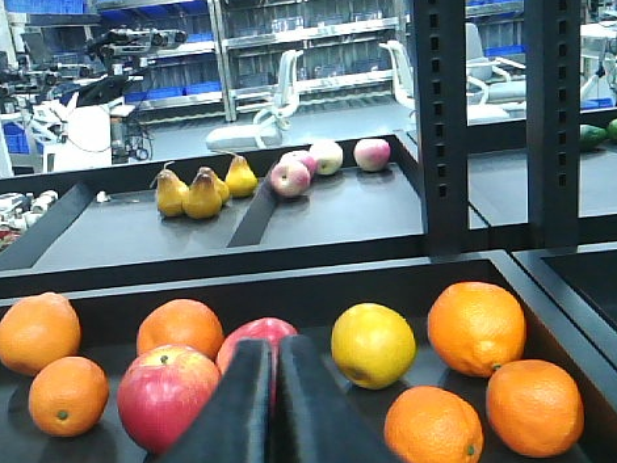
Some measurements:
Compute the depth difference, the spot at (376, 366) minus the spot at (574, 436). Just about 10 centimeters.
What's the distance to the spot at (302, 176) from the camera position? About 131 centimeters from the camera.
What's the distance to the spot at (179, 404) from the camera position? I'd estimate 55 centimeters.
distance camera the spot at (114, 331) Looks like 80 centimeters.
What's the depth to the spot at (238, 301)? 79 centimeters, roughly.
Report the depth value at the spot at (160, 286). It's about 79 centimeters away.
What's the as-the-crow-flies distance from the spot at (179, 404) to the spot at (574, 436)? 31 centimeters or so.
